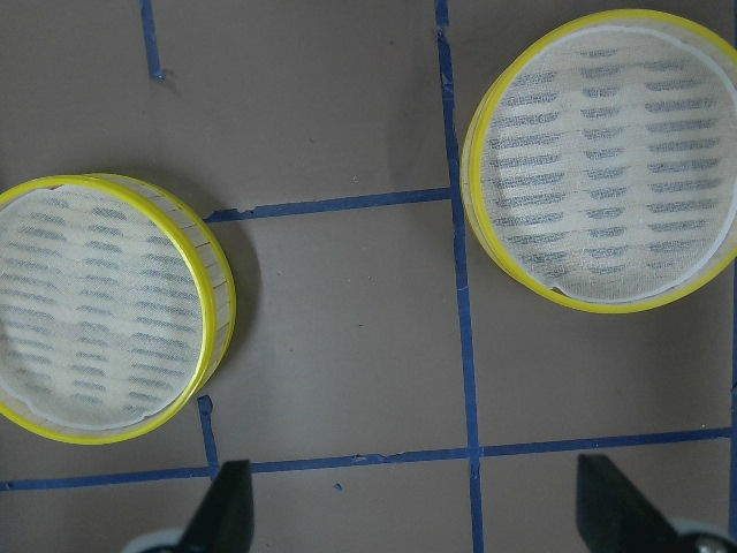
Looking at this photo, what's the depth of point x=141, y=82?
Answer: From the viewpoint of this photo, point x=141, y=82 is 450 mm away.
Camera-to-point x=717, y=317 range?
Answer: The scene depth at point x=717, y=317 is 462 mm.
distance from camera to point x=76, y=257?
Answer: Point x=76, y=257 appears at a camera distance of 454 mm.
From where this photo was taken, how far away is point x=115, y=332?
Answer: Looking through the camera, point x=115, y=332 is about 463 mm away.
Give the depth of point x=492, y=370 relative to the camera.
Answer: Relative to the camera, point x=492, y=370 sits at a depth of 479 mm.
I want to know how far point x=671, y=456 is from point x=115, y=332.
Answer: A straight line from point x=671, y=456 to point x=115, y=332 would be 508 mm long.
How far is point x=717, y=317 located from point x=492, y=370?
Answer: Measured point to point, point x=717, y=317 and point x=492, y=370 are 199 mm apart.
